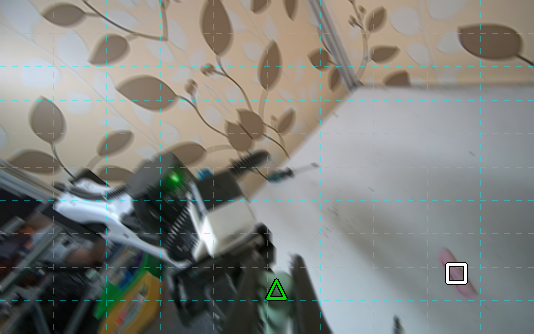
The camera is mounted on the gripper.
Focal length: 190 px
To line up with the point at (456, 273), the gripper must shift right.
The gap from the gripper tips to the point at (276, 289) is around 1 inch.
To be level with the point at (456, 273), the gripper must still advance 4 inches.
